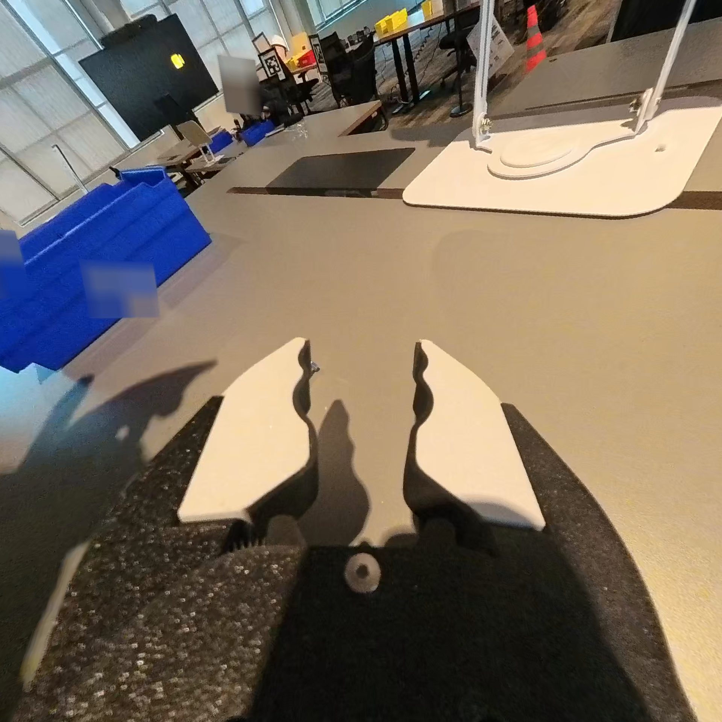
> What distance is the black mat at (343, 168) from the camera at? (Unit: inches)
It's about 17.7 in away.
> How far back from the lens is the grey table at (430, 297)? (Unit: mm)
233 mm.
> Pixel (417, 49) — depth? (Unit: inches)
Close to 173.0 in.
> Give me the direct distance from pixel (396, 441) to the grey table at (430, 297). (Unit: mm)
~116 mm
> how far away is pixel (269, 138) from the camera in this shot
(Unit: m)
Somewhere near 2.762 m.
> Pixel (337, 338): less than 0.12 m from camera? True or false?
false
